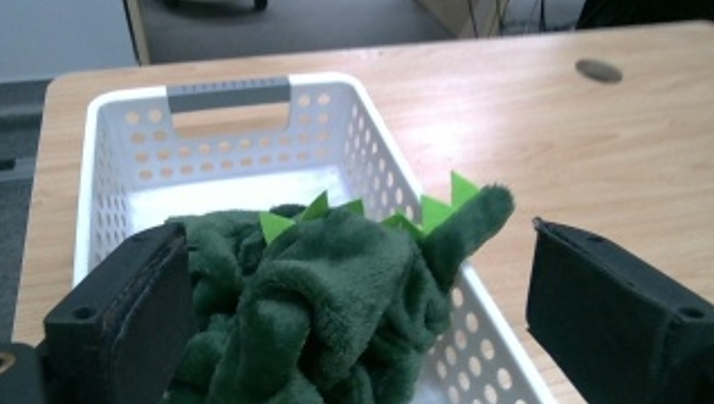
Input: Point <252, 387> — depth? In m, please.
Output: I'd say 0.165 m.
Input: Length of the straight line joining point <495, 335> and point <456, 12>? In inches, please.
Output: My estimate is 71.7 in.
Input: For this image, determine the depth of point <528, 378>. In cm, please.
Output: Around 19.4 cm.
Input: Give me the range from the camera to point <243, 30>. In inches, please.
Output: Roughly 69.0 in from the viewpoint.
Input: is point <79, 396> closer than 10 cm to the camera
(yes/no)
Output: yes
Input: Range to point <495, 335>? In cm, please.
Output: 21.1 cm or so.
